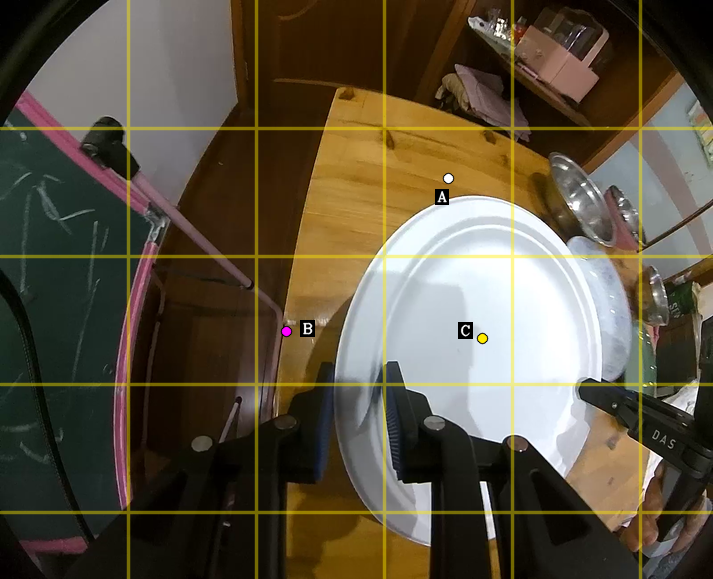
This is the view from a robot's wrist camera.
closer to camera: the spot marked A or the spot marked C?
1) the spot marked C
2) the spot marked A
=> 1
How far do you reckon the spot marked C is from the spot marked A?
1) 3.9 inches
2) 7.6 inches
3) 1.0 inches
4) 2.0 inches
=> 2
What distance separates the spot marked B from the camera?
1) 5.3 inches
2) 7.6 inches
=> 2
